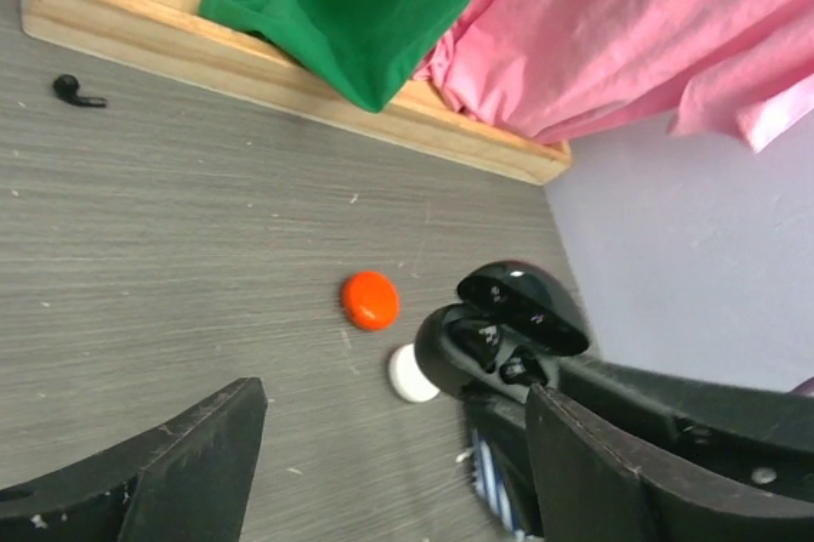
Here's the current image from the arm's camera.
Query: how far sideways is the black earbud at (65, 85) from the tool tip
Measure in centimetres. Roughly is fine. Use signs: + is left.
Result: +21
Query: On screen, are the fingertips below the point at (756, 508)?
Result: no
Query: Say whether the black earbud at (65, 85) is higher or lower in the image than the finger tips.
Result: higher
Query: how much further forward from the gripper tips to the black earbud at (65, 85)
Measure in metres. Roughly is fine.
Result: 0.26
